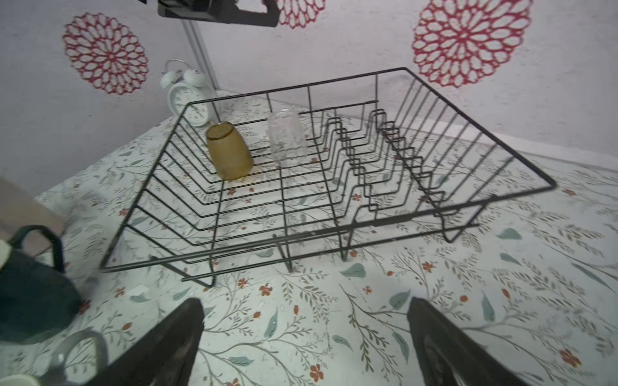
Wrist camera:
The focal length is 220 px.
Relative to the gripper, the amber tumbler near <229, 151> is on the left.
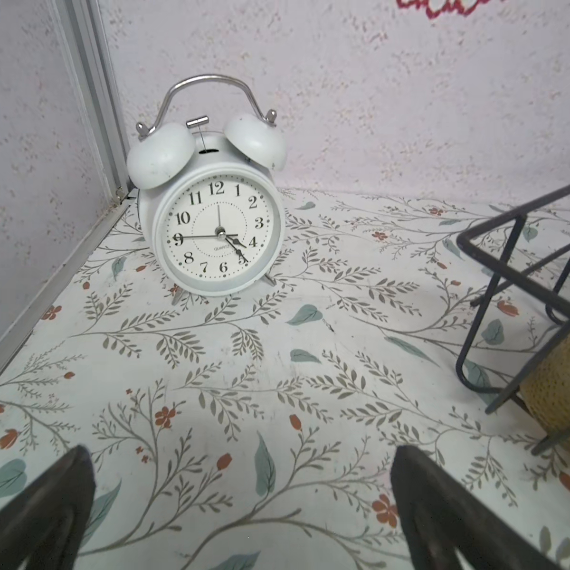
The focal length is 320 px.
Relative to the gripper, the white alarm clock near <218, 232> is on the left.
